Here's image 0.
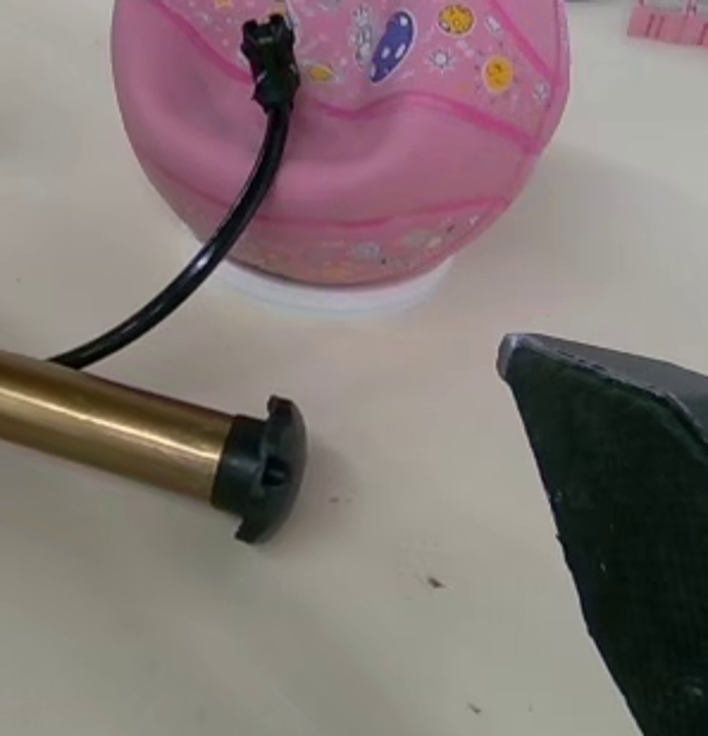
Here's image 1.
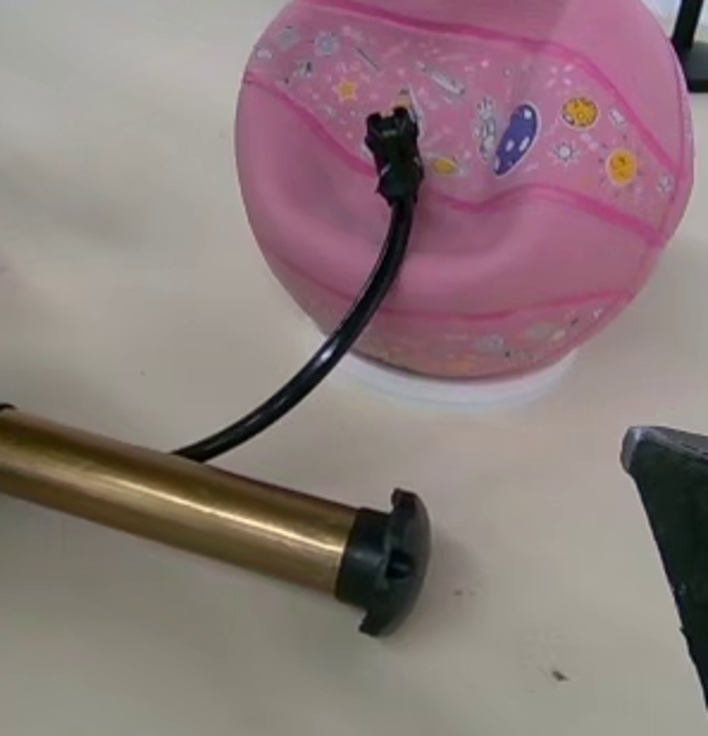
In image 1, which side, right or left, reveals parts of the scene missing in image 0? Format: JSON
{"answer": "left"}
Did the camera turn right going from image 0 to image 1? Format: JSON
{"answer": "no"}
